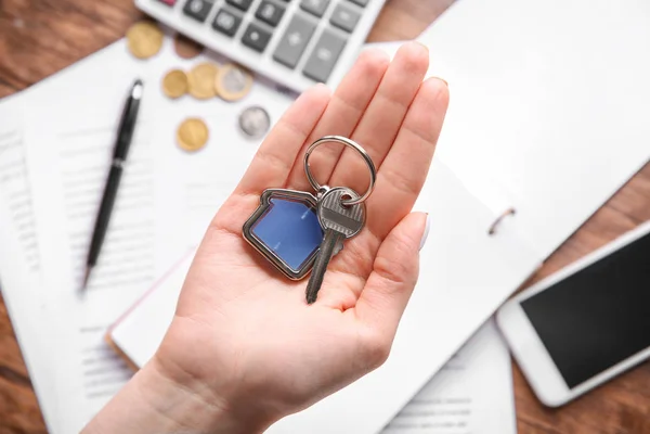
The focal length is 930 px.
longest extent of the blue enamel keychain near [308, 220] - 67 millimetres.
the metal key ring near [349, 145] z distance from camera - 440 millimetres.
longest side of the black pen near [114, 177] - 115 millimetres.
the silver key near [334, 231] measured length - 57 millimetres.
the blue enamel keychain near [308, 220]_width - 41 millimetres.
